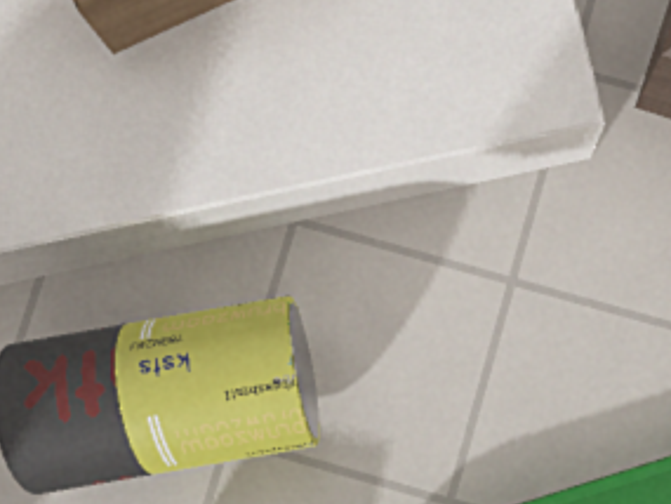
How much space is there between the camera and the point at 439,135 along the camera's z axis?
0.219 meters

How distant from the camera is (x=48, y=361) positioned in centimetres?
21.3

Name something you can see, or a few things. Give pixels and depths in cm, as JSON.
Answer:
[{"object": "battery", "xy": [156, 396], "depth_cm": 20.7}, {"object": "box", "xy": [208, 100], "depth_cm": 22.6}]

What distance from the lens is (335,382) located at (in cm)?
23.6

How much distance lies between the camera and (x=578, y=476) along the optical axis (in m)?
0.225

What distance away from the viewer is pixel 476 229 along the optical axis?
0.240 metres
